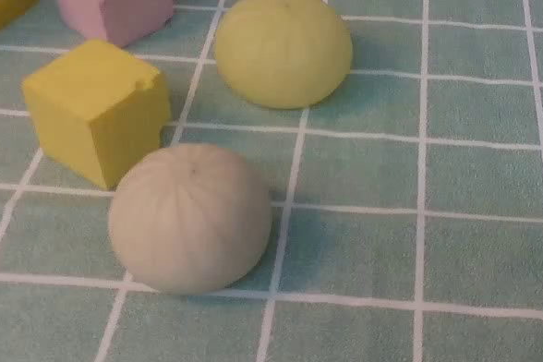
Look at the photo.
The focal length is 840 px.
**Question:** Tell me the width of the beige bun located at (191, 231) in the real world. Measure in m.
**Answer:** roughly 0.052 metres

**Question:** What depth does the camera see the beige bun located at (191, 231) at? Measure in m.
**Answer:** The camera is 0.256 metres from the beige bun located at (191, 231).

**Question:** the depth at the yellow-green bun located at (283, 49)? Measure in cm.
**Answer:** Its depth is about 32.5 centimetres.

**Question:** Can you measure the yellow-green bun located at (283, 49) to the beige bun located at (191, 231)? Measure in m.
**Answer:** Looks like 0.096 metres.

